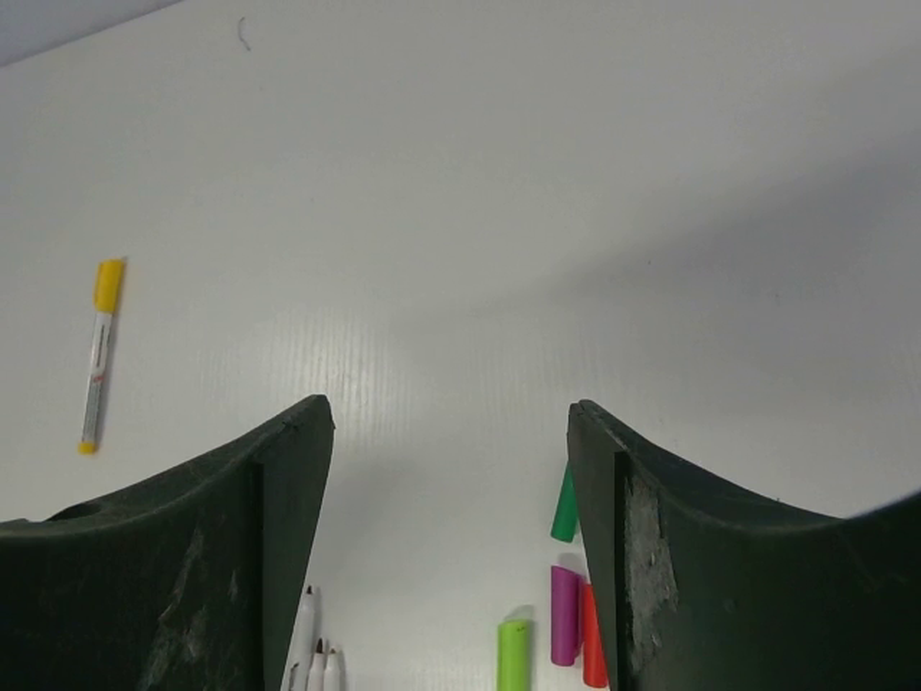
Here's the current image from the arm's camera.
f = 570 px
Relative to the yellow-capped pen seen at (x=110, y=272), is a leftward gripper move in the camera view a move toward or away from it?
Toward
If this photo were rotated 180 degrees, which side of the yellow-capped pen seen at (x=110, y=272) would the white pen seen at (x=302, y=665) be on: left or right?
Left
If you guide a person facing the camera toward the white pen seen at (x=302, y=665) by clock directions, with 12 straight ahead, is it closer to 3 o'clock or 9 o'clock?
3 o'clock
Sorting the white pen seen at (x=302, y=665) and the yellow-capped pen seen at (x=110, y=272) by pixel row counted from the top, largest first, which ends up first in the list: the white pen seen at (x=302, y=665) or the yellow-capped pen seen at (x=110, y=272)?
The white pen
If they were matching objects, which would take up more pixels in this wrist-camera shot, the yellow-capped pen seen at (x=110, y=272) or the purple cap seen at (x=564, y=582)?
The purple cap
